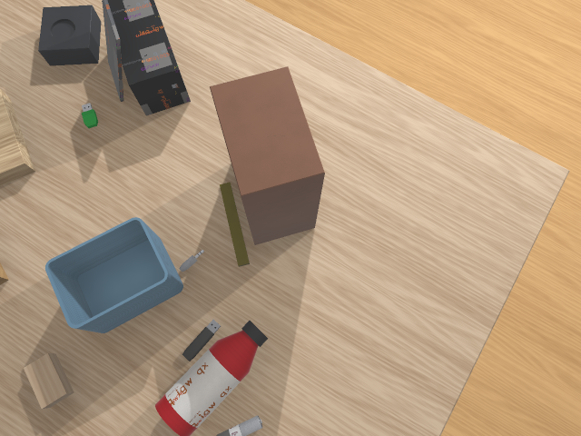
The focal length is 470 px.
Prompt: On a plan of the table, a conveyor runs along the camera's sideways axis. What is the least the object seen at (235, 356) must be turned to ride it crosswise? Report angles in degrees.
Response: 43 degrees

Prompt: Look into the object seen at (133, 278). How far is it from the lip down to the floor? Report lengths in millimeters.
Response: 76 mm

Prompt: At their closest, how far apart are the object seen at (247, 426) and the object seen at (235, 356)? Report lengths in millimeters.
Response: 23 mm

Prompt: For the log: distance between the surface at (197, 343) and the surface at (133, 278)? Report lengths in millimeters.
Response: 115 mm

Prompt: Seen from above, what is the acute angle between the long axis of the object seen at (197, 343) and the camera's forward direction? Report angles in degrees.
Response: 40 degrees

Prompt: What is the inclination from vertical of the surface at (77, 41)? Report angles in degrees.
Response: 90 degrees

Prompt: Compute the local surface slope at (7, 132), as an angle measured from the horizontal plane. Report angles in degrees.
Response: 1 degree

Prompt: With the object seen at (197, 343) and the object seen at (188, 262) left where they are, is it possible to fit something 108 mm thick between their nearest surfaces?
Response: no

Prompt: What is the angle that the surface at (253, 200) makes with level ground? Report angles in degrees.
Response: 90 degrees

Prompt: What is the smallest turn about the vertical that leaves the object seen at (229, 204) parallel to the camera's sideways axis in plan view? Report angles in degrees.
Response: 75 degrees

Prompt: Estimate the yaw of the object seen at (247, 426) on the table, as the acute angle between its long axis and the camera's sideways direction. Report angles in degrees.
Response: 24 degrees

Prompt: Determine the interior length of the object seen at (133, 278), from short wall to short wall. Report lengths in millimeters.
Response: 108 mm

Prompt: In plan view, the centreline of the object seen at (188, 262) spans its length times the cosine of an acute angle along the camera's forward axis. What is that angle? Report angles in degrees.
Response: 46 degrees

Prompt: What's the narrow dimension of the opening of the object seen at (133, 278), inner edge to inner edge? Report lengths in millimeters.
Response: 77 mm

